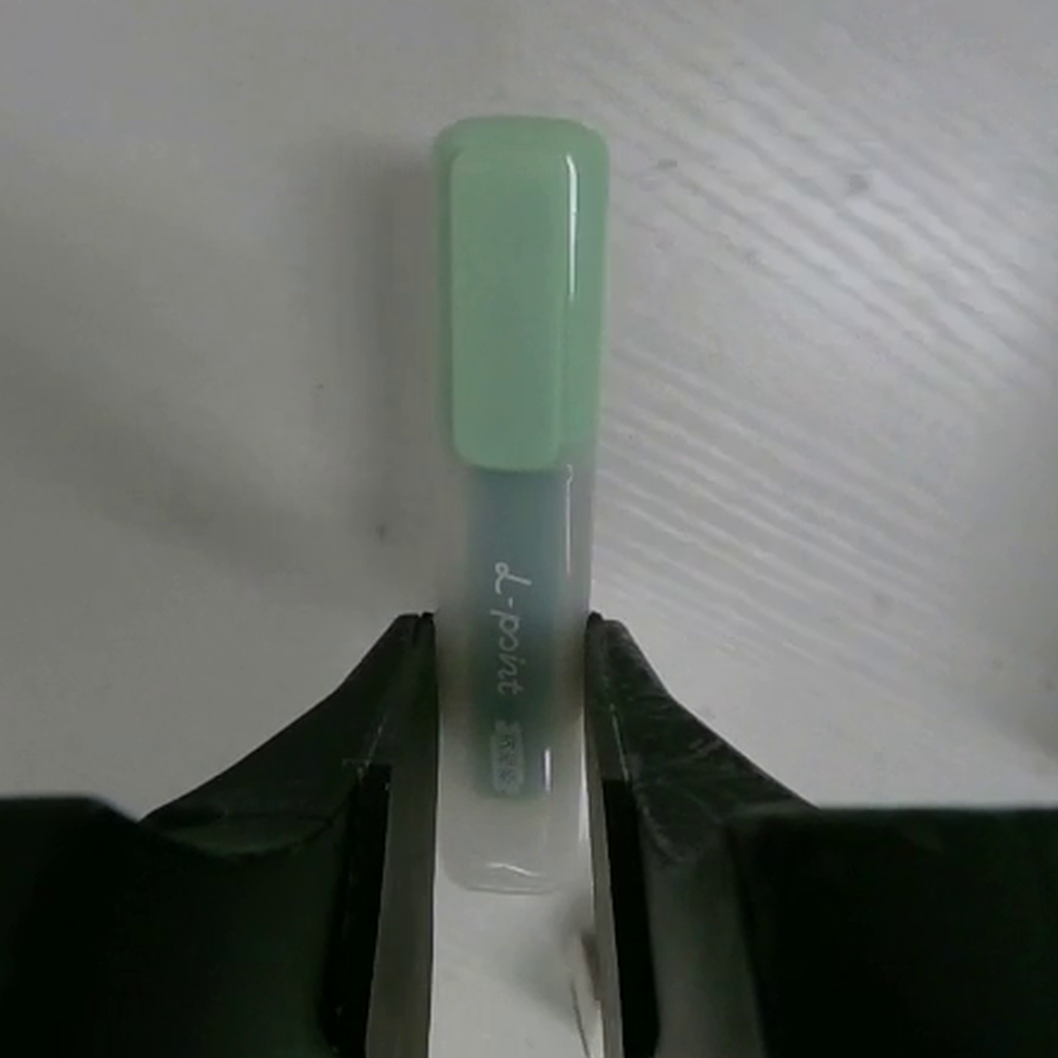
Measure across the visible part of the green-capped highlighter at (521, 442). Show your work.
Real span: about 12.2 cm
Endpoints: (521, 118), (521, 891)
Span in pixels = 891 - 118 = 773 px
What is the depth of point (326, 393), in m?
0.162
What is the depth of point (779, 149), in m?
0.160
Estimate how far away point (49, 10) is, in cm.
14.1
